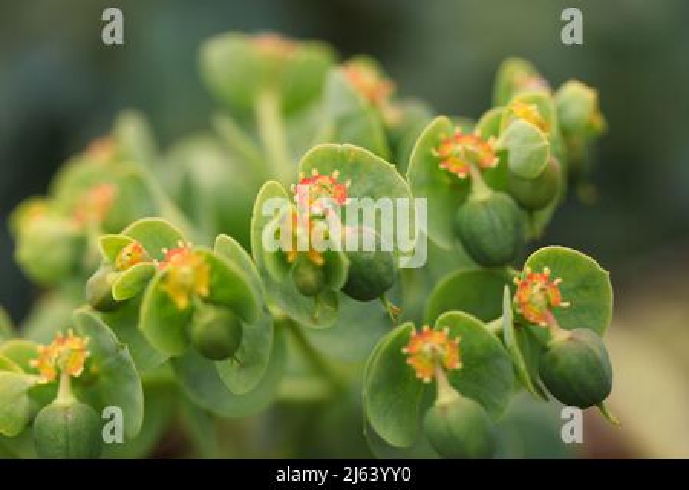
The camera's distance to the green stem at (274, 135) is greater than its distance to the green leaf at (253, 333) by 1.9 inches.
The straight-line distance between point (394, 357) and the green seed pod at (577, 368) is 0.6 inches.
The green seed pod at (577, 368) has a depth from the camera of 5.2 inches.
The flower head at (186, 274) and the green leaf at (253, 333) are 0.4 inches apart.
